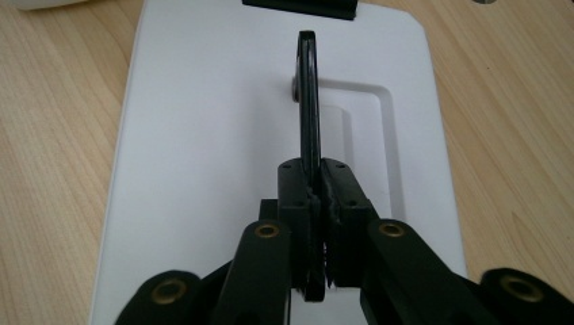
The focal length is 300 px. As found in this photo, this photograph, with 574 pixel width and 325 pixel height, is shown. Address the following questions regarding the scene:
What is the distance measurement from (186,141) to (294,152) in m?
0.055

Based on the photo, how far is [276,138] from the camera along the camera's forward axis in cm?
15.5

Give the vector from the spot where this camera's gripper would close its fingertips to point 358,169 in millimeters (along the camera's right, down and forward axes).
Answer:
(32, -2, 54)

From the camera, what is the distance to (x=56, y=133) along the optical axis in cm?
15.9

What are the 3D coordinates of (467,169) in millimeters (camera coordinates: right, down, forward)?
(127, 5, 206)

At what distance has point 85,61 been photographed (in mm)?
172

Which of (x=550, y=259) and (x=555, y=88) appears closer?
(x=550, y=259)

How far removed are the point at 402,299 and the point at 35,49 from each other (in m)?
0.220

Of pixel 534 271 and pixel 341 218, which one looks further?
pixel 534 271

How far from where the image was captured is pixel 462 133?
212 millimetres

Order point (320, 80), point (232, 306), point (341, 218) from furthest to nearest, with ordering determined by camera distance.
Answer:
point (320, 80) → point (341, 218) → point (232, 306)

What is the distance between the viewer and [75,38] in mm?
174

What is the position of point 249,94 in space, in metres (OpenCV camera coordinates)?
(-0.020, -0.037, 0.159)

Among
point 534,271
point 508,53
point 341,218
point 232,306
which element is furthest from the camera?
point 508,53

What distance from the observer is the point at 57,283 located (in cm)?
14.4

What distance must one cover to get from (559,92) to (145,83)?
1.021 feet

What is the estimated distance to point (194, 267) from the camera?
0.132m

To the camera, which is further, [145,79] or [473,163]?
[473,163]

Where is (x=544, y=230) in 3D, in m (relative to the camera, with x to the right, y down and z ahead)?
(0.183, 0.049, 0.206)

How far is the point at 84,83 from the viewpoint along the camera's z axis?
0.169m

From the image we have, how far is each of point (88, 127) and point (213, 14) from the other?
0.095 m

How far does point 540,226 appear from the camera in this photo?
0.206m

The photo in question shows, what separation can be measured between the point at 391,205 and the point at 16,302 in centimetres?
19.3

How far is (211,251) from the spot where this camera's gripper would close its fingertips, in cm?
6.0

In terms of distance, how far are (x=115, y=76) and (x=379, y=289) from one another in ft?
0.592

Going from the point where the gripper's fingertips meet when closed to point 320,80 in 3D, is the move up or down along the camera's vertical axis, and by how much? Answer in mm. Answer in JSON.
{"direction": "up", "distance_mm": 54}

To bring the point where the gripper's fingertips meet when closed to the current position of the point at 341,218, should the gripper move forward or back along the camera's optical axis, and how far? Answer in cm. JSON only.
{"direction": "back", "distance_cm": 3.6}
